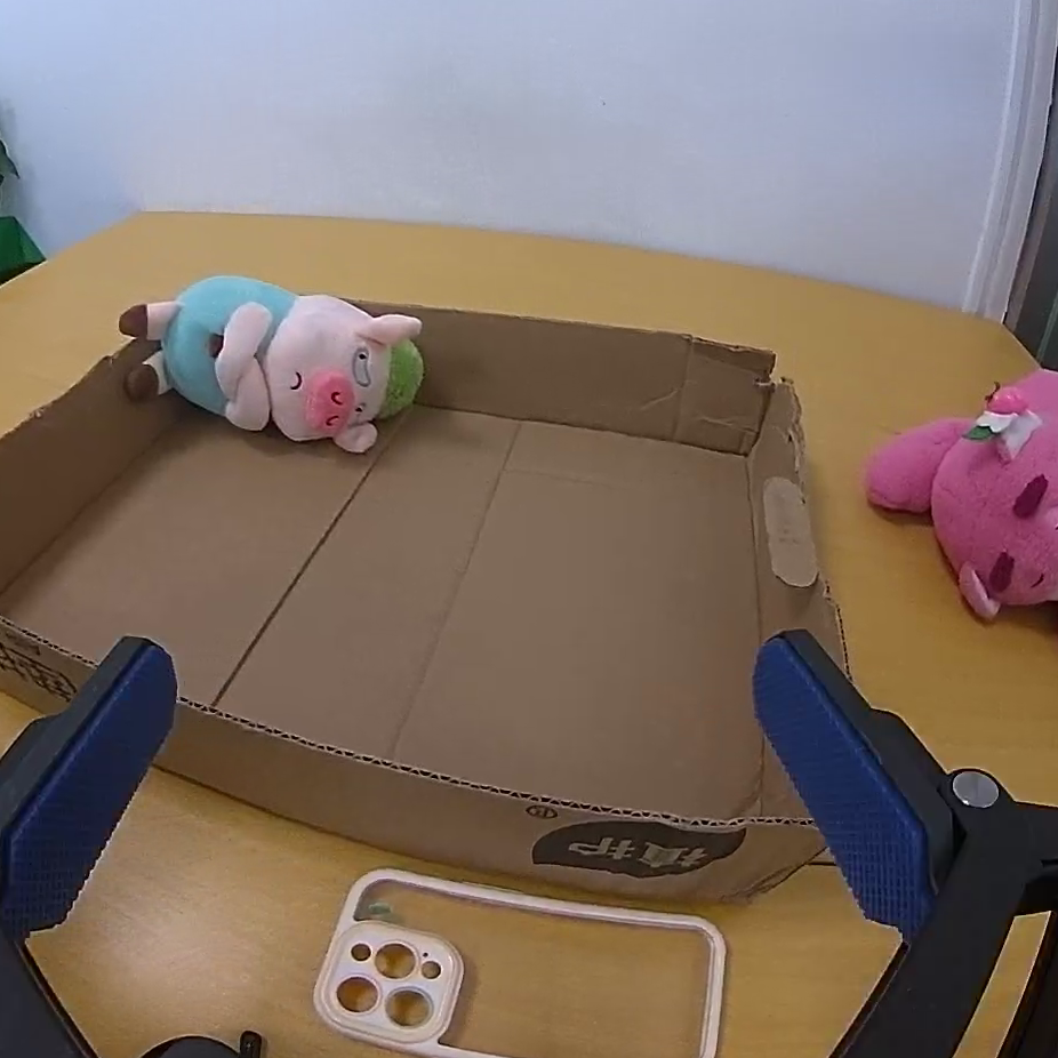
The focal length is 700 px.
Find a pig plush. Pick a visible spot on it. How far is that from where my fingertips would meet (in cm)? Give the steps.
Where the fingertips would meet: pixel (465, 627), depth: about 12.9 cm
Pig plush: pixel (259, 354), depth: about 44.5 cm
Forward = object depth - fingertip depth = 44.5 - 12.9 = 31.6 cm
Right of the fingertips: about -13.1 cm
Down from the fingertips: about -8.8 cm
Total distance = sqrt(forward^2 + right^2 + down^2) = sqrt(31.6^2 + (-13.1)^2 + (-8.8)^2) = 35.3 cm
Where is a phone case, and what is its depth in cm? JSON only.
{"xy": [456, 972], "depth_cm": 19.6}
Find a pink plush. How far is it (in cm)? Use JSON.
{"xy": [1020, 488], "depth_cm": 30.4}
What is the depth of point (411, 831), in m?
0.227
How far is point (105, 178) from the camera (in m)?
1.032
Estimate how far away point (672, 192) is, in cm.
82.8
